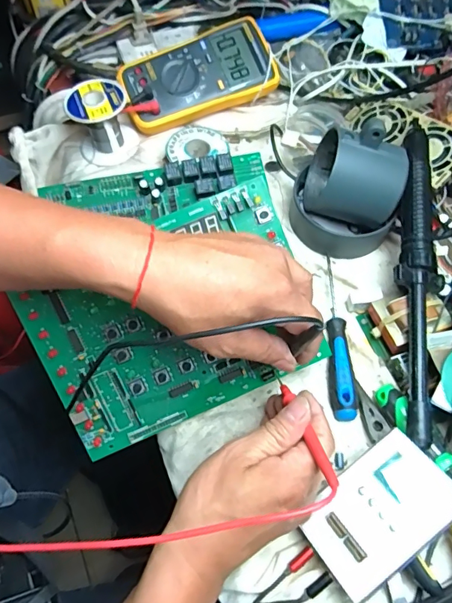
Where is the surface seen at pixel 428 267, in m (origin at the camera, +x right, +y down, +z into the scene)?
(0.174, -0.029, 0.393)

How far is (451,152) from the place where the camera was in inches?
18.01

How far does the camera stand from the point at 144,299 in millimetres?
272

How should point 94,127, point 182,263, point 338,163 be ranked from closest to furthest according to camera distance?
point 182,263 < point 338,163 < point 94,127

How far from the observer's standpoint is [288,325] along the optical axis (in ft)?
0.961

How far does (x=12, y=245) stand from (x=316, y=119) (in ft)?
1.276

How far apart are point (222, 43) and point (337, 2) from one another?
157mm

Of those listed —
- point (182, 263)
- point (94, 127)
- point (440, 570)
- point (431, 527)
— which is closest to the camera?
point (182, 263)

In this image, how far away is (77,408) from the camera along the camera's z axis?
36.8 centimetres

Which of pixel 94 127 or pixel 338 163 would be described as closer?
pixel 338 163

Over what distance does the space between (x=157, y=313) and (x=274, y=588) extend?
216mm

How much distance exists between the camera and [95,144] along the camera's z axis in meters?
0.518

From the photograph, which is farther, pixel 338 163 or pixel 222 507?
pixel 338 163

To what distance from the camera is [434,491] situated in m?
0.314

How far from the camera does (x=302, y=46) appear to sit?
58.6 cm

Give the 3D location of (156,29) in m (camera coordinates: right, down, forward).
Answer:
(-0.093, -0.364, 0.611)

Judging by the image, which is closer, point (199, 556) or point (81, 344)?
point (199, 556)

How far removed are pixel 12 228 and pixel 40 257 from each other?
2.4cm

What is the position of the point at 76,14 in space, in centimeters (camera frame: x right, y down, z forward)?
(-19.7, -37.8, 60.0)

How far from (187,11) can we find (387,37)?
0.262 m

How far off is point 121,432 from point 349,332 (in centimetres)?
22.3

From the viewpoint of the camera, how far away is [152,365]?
1.216 ft

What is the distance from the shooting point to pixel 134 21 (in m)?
0.589
